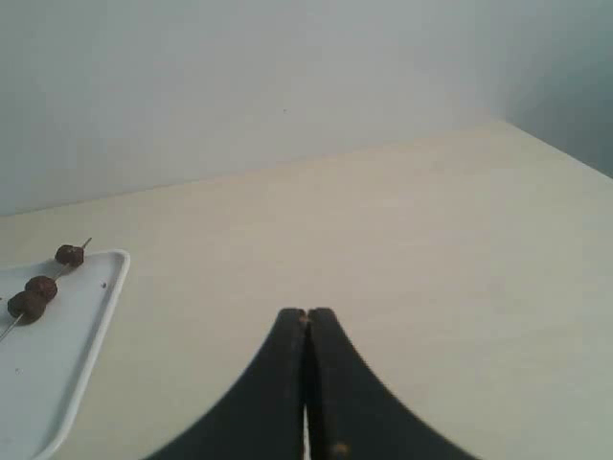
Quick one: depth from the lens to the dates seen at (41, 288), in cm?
roughly 45.1 centimetres
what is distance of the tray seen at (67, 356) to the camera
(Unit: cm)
roughly 39.3 centimetres
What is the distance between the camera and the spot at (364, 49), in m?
roughly 0.622 metres
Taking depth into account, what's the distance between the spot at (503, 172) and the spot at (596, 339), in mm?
roughly 281 millimetres
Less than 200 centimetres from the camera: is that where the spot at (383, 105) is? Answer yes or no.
yes
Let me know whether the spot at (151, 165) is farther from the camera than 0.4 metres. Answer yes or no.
yes
